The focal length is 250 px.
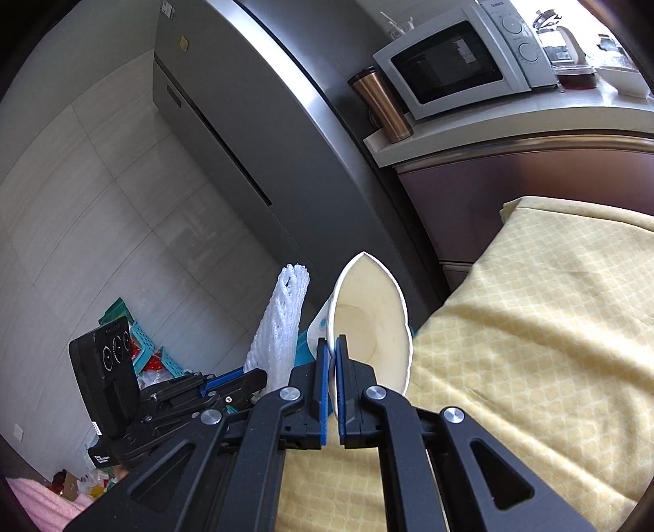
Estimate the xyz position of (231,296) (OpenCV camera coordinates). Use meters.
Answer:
(-0.543, 0.074, 1.330)

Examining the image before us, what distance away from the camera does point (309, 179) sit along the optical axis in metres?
0.664

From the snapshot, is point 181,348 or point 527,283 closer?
point 527,283

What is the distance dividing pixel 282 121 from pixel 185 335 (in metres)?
1.172

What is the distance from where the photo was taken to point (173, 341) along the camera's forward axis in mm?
1162

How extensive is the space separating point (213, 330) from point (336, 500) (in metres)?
1.325

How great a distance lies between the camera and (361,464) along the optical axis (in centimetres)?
15.0

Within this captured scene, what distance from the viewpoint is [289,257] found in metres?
1.238

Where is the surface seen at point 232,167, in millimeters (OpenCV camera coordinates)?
(-393, -473, 897)

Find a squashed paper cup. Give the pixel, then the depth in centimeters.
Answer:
(372, 319), 16.7 centimeters

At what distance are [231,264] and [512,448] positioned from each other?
1.391 m

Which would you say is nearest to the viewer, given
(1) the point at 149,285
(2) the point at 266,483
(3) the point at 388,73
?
(2) the point at 266,483

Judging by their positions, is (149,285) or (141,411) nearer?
(141,411)

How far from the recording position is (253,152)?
2.373 ft

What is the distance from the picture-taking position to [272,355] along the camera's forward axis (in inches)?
7.19

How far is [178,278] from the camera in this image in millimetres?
1162

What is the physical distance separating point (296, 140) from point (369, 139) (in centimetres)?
18.6

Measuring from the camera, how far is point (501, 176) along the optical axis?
1.228 ft
